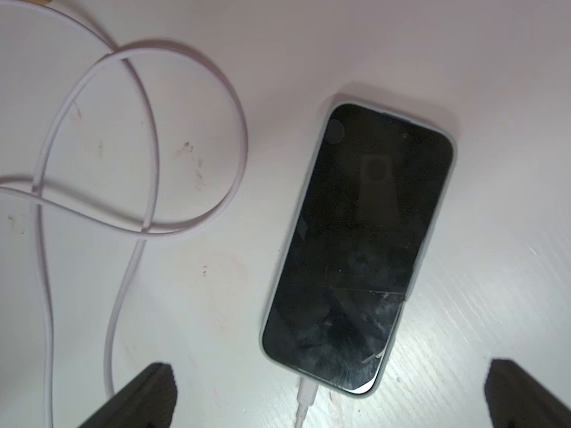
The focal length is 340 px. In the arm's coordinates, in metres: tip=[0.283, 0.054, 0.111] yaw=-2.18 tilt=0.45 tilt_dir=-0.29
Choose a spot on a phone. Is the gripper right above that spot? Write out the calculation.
Phone: at (383, 157)
Spot straight below the gripper: (352, 280)
Offset right in the picture ≈ 0.016 m
Offset up in the picture ≈ 0.065 m
Picture right, in the arm's axes = (cos(yaw), sin(yaw)) = (cos(-2.18), sin(-2.18)) = (-0.572, -0.820)
Picture up, in the arm's axes = (-sin(yaw), cos(yaw)) = (0.820, -0.572)
Move = offset right · picture right + offset up · picture up = 0.016 · (-0.572, -0.820) + 0.065 · (0.820, -0.572) = (0.044, -0.050) m
New position = tip + move = (0.283, 0.054) + (0.044, -0.050) = (0.327, 0.004) m
Length of the move = √(0.044² + (-0.050)²) = 0.067 m
Lined up (within 0.02 m)? 0.067 ≥ 0.02, so no
